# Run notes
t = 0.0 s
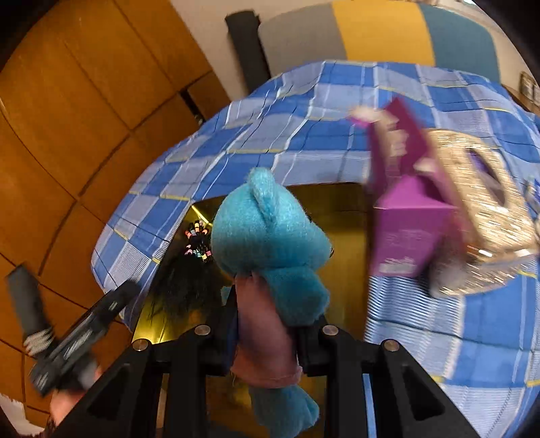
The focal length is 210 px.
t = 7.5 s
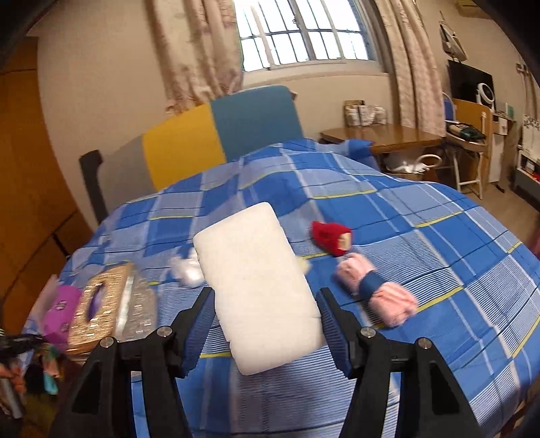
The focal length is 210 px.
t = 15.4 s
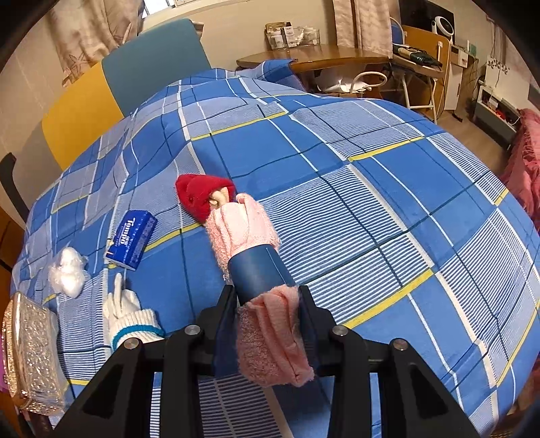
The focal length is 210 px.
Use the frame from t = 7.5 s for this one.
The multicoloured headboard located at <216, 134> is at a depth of 84.2 cm.
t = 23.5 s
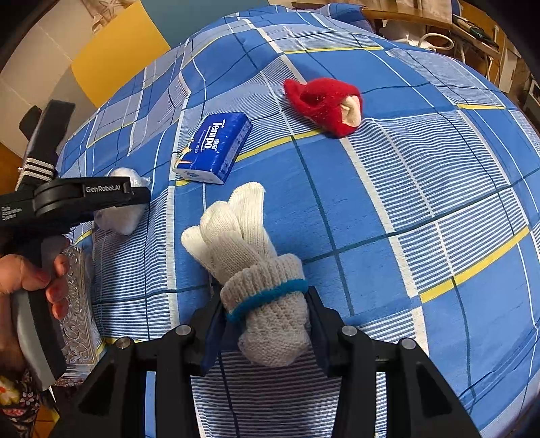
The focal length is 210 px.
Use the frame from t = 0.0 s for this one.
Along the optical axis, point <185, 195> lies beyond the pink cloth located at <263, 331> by 38.1 cm.
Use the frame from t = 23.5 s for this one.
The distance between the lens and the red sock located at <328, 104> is 14.0 cm.
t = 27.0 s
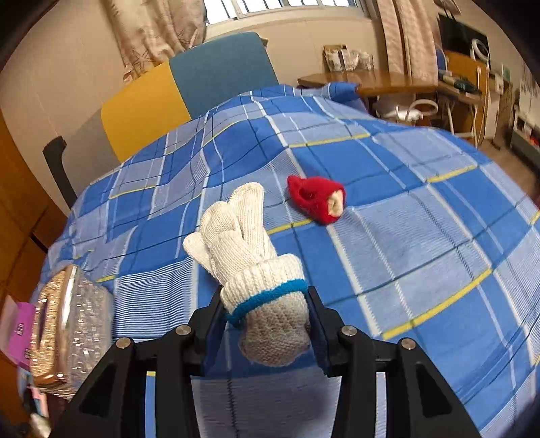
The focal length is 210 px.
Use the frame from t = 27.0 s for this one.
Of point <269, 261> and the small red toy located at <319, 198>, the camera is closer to point <269, 261>.
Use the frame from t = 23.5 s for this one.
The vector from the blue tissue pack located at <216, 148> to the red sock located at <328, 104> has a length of 10.2 cm.
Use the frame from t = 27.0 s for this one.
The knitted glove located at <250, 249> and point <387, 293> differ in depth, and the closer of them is the knitted glove located at <250, 249>.
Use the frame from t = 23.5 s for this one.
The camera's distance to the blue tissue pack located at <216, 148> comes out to 16.6 cm.
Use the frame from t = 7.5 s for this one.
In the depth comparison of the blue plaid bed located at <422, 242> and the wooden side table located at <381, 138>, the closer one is the blue plaid bed.
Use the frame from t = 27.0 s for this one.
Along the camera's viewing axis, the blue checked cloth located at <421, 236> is 18.9 cm out.
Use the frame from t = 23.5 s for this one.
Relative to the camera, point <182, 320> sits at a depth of 14.8 cm.
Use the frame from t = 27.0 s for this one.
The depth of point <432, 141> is 28.8 cm.
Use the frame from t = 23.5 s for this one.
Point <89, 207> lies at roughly 11.5 cm from the camera.
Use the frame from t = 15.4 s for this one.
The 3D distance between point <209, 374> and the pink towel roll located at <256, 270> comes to 6.2 cm.
